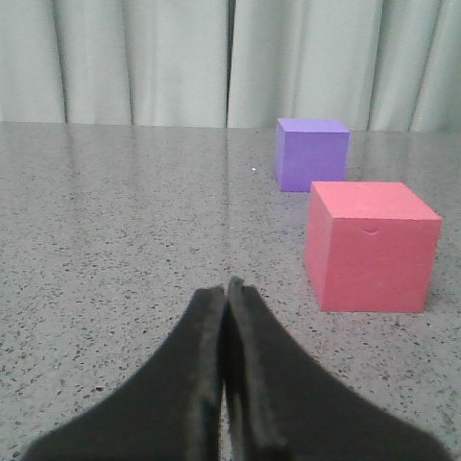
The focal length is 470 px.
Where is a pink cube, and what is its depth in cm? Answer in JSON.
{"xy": [372, 230], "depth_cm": 25.8}
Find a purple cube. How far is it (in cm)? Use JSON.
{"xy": [312, 144], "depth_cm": 44.5}
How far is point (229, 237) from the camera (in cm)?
36.6
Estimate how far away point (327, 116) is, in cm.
70.2
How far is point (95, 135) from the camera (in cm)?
65.2
